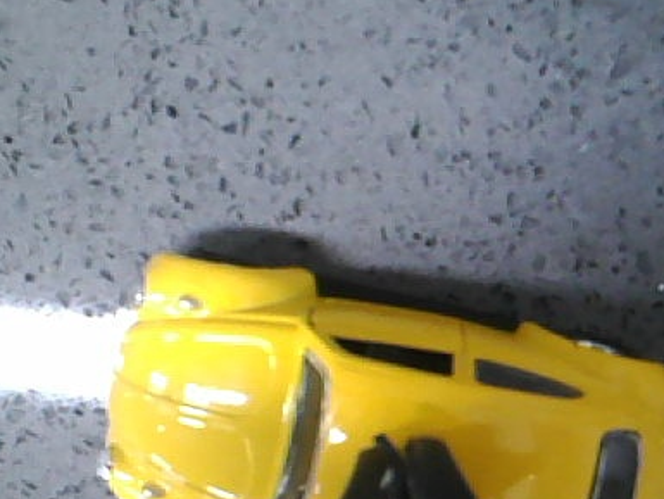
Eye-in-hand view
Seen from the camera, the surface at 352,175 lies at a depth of 159 millimetres.
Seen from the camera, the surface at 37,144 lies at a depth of 163 millimetres.
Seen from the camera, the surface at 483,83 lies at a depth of 156 millimetres.
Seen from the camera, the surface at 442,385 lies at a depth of 125 millimetres.
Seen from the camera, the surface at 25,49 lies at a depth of 162 millimetres.
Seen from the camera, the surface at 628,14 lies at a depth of 153 millimetres.
